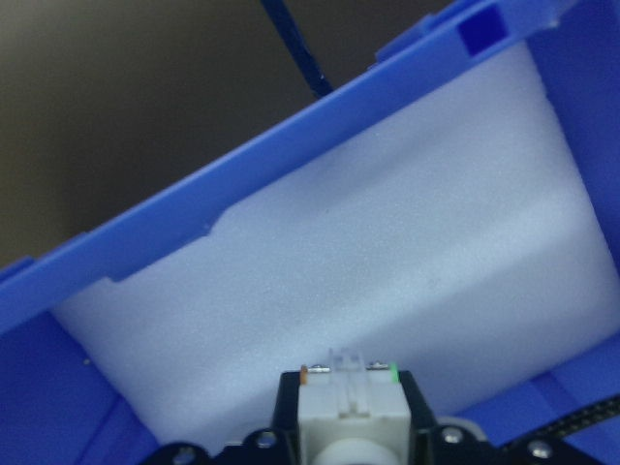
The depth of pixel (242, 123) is 24.5 centimetres.
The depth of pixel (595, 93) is 19.6 centimetres.
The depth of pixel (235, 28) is 23.3 centimetres.
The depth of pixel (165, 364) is 25.4 centimetres.
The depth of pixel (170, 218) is 11.7 centimetres.
